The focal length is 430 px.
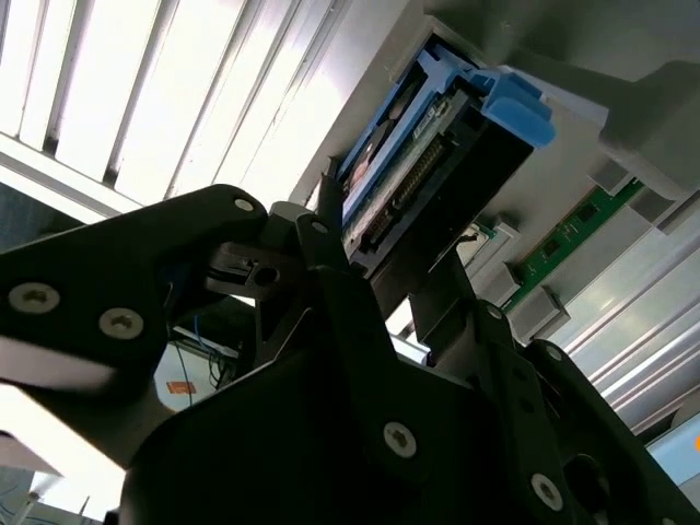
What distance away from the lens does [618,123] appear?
122 millimetres

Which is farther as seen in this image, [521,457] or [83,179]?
[83,179]

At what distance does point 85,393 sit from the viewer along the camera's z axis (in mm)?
62

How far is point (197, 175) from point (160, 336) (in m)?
0.236

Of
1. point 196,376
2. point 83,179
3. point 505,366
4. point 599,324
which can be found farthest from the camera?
point 196,376

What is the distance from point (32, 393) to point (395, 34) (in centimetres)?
23.0

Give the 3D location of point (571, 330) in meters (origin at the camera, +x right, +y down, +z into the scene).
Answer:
(0.170, 0.054, 0.329)

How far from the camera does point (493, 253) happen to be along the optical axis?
0.282 meters

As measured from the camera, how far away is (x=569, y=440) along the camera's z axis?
0.099 meters

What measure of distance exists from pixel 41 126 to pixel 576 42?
0.318m

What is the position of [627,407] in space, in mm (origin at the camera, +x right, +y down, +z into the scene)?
(243, 128, 373)

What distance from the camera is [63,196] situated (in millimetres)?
292

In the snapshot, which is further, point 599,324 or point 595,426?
point 599,324

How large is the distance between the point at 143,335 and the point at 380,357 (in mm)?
39

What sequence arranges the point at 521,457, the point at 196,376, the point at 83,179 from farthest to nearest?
1. the point at 196,376
2. the point at 83,179
3. the point at 521,457

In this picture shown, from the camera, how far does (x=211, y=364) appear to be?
1.269 meters

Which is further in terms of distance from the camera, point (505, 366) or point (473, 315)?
point (473, 315)

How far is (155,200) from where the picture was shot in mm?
292

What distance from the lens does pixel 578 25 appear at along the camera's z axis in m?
0.222

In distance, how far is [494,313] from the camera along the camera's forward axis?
0.120 m

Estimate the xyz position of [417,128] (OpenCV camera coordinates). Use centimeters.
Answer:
(2.2, -4.3, 14.0)

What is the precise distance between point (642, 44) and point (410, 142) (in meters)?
0.175
